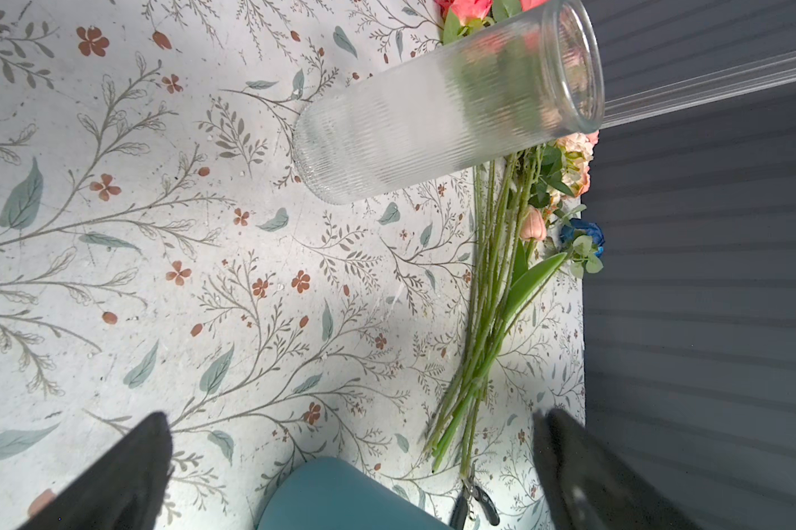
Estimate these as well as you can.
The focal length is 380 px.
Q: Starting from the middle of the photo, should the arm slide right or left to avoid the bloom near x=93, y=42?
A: Right
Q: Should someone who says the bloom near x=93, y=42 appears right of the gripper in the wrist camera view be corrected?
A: Yes
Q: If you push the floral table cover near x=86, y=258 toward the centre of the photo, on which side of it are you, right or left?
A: Left
